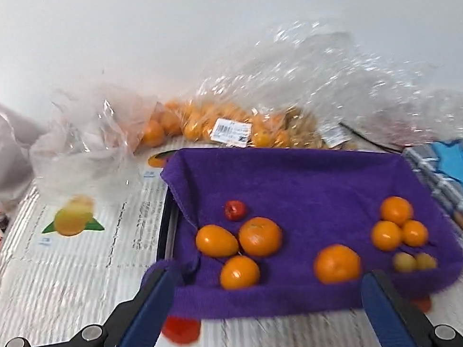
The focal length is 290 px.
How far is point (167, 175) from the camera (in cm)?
32.8
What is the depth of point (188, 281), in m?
0.27
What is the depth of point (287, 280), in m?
0.28
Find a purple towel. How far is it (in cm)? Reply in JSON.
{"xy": [324, 199], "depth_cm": 37.1}
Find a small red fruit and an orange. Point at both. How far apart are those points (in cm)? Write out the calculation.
Small red fruit: at (234, 207), depth ≈ 32.3 cm
Orange: at (338, 264), depth ≈ 26.0 cm
Gap across the image ≈ 11.3 cm
Depth gap = 32.3 - 26.0 = 6.3 cm
Straight-line distance = √(gap across the image² + depth gap²) = √(11.3² + 6.3²) = 12.9 cm
